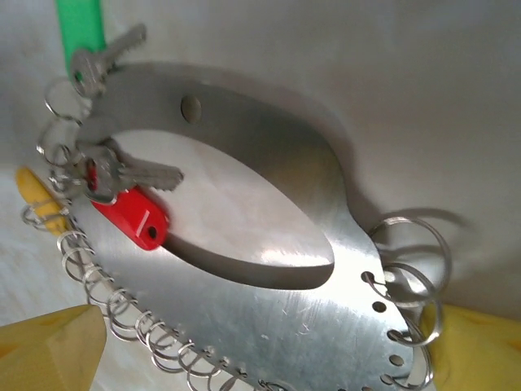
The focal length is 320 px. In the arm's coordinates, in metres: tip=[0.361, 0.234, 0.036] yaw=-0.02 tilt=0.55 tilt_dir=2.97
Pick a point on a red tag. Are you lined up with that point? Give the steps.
Red tag: pixel (134, 213)
Where the gripper would land: (295, 280)
Gap right in the image ≈ -0.072 m
Gap up in the image ≈ 0.012 m
Image right, in the arm's axes = (cos(yaw), sin(yaw)) = (cos(-0.02), sin(-0.02)) = (1.000, -0.020)
Image up, in the arm's axes = (-sin(yaw), cos(yaw)) = (0.020, 1.000)
Move = gap right * image right + gap up * image up = -0.072 * (1.000, -0.020) + 0.012 * (0.020, 1.000) = (-0.072, 0.013) m
Goal = tip + move = (0.361, 0.234) + (-0.072, 0.013) = (0.289, 0.247) m
Distance to move = sqrt((-0.072)^2 + 0.013^2) = 0.073 m
Lined up (within 0.02 m)? 0.073 >= 0.02, so no
